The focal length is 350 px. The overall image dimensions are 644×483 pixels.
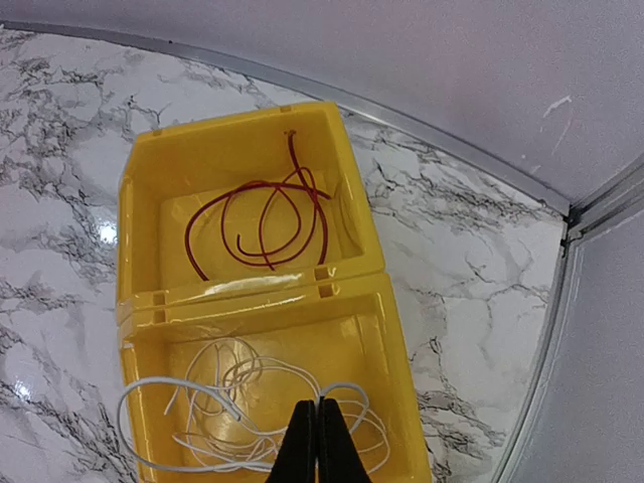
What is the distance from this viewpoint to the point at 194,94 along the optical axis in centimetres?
32.4

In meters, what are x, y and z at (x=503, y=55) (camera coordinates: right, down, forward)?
(0.148, -0.143, 0.217)

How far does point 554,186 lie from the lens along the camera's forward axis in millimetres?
302

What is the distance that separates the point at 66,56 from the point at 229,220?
390 millimetres

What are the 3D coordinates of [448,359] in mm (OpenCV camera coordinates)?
(101, 91, 238)

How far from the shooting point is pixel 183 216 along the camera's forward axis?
10.66 inches

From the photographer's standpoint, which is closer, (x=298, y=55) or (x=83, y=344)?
(x=83, y=344)

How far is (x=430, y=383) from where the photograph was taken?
0.760 ft

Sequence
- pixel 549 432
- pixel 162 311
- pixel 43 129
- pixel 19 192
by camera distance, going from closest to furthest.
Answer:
pixel 162 311 < pixel 549 432 < pixel 19 192 < pixel 43 129

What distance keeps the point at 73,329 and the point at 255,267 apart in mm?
169

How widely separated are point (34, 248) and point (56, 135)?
0.138 meters

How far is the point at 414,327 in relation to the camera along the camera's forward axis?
24.6 cm

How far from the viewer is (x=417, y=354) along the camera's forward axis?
24.0 cm

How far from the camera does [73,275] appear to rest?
0.255 metres

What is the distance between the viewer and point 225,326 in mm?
192

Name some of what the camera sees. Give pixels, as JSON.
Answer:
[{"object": "dark red cable", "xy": [260, 215]}]

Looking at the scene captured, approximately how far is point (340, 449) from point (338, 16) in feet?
1.009

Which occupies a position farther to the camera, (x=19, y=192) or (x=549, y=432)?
(x=19, y=192)
